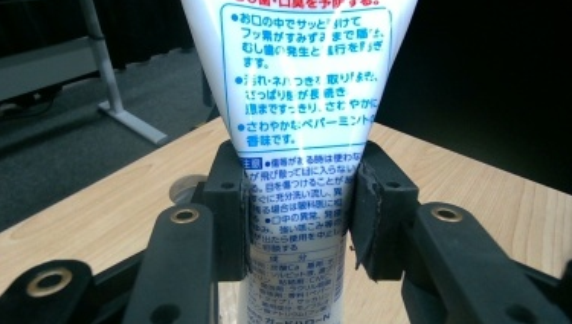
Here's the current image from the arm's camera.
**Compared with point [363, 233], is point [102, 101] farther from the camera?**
Yes.

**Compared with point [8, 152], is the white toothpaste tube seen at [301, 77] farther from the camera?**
No.

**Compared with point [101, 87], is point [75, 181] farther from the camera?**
No.

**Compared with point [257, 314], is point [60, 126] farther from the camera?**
Yes.

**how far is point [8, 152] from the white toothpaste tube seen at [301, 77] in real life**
That's roughly 1.8 m.

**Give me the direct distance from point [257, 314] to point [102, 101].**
Around 1.9 m, point to point.

